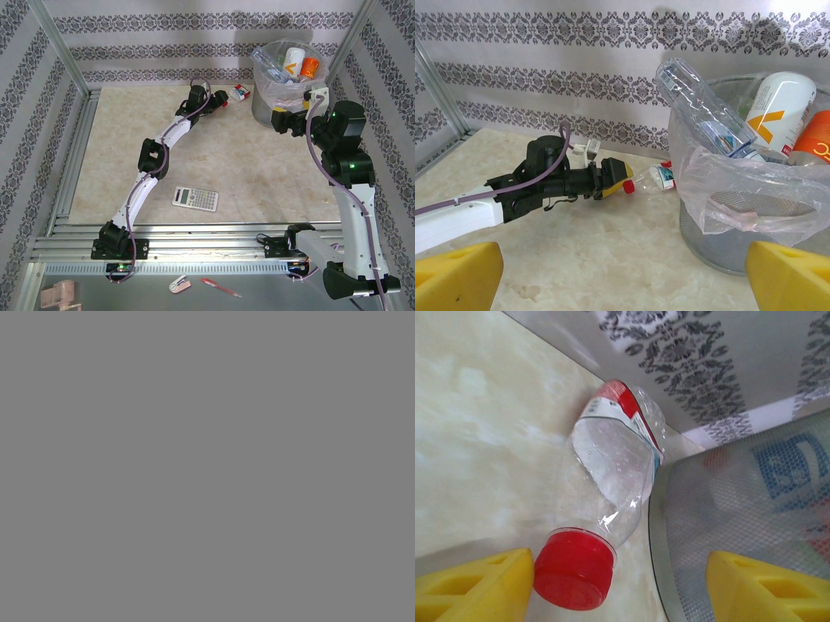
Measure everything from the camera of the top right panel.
the bin at (719, 253) depth value ... 44.0 cm
measured depth of the point at (430, 52) ... 75.9 cm
depth at the point at (698, 180) ... 32.1 cm
